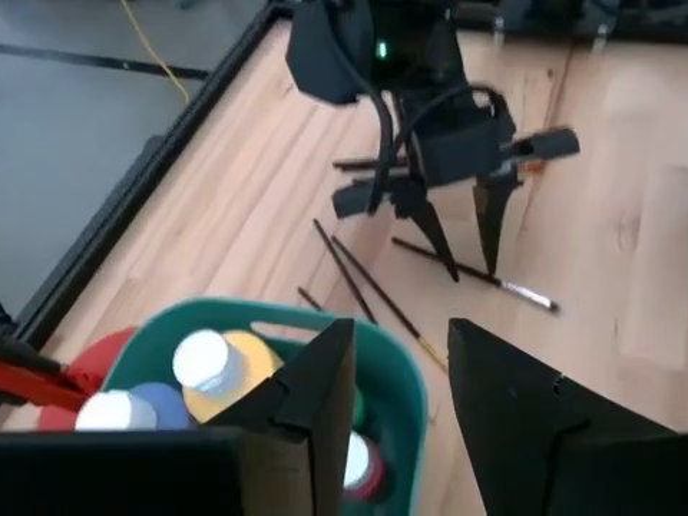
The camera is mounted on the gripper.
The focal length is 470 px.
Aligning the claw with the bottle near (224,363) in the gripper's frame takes 7.2 cm to the left and 6.0 cm down.
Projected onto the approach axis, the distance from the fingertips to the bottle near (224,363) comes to 8.5 cm.
